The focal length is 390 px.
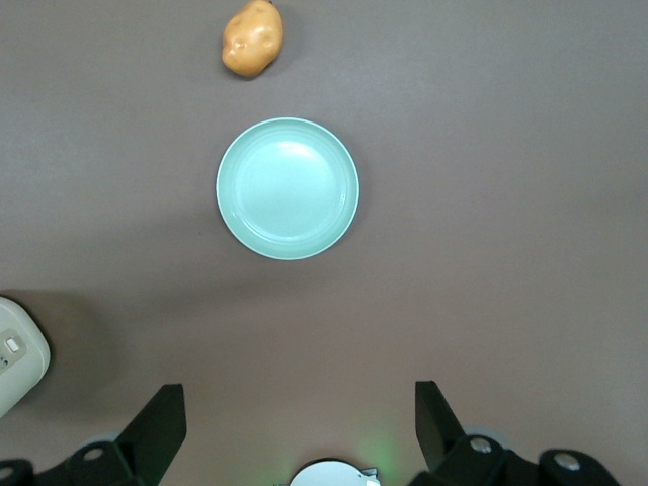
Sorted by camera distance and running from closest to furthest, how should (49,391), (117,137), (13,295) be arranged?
(117,137), (13,295), (49,391)

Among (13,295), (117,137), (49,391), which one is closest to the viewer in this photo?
(117,137)

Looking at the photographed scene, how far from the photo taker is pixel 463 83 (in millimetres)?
548

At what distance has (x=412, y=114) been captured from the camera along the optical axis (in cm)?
55.4

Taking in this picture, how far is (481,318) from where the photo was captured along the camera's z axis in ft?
2.101

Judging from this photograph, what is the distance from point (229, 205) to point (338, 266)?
0.187 metres

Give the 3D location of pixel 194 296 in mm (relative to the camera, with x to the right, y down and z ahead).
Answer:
(-205, 81, 599)

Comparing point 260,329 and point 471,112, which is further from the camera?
point 260,329

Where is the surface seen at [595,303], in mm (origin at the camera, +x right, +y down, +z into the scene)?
(448, 100, 648)

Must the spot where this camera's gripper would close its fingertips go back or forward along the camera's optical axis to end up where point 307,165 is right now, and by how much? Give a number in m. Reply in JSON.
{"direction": "forward", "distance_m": 0.397}

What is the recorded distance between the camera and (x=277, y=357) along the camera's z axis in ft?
2.078

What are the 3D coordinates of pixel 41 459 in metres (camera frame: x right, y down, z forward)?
(-0.483, 0.362, 0.650)

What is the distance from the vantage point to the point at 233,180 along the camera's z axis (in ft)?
1.789

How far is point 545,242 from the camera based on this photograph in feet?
2.018

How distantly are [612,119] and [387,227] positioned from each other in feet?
1.213

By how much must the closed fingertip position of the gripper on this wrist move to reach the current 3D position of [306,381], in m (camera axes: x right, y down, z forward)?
(-0.027, 0.175, 0.493)

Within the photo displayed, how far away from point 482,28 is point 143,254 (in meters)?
0.581

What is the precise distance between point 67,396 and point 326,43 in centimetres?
67.6

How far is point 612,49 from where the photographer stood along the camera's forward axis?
550 millimetres

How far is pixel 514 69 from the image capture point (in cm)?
54.8

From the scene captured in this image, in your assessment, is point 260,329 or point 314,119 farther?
point 260,329

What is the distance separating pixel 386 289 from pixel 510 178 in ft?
0.828

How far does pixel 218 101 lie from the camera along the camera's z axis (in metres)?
0.533

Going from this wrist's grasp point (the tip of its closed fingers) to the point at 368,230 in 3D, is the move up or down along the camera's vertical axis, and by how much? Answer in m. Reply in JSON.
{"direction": "up", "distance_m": 0.073}

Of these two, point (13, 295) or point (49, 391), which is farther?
point (49, 391)

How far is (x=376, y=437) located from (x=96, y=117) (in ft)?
2.199

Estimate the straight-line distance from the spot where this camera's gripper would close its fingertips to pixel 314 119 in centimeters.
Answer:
45.3
